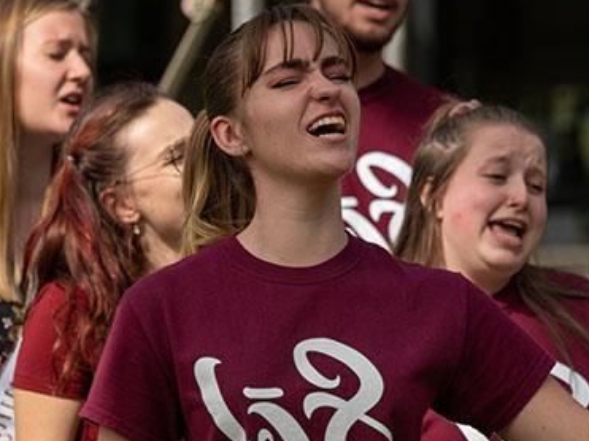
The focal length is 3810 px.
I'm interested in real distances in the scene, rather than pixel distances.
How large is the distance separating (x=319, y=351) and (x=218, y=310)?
0.19m

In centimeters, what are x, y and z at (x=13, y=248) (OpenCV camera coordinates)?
(-60, 6, 817)

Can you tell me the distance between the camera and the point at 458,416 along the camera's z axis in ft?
18.4

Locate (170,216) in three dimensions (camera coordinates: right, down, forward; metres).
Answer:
(-0.24, -0.01, 7.33)

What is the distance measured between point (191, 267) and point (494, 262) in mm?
1539

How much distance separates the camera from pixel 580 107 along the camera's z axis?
41.4 metres

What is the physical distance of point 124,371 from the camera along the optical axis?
18.0ft

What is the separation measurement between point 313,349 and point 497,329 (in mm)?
330

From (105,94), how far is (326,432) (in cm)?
236

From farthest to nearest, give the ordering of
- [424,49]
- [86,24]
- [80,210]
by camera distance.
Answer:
[424,49] → [86,24] → [80,210]

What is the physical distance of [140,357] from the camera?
5480mm

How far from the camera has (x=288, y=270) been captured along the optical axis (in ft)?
18.1

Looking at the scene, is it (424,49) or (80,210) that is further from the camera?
(424,49)

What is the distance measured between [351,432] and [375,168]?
10.4ft

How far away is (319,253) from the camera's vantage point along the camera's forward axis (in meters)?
5.55

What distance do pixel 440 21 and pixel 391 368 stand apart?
3595cm

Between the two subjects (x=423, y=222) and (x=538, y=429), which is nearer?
(x=538, y=429)

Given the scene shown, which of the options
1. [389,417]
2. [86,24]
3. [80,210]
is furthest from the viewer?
[86,24]

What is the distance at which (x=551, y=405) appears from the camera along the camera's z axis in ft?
18.1

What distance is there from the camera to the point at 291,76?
5.64 metres

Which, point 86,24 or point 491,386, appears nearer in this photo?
point 491,386

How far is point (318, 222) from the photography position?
5.58 m

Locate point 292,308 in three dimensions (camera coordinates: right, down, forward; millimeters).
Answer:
(-2, 125, 5421)
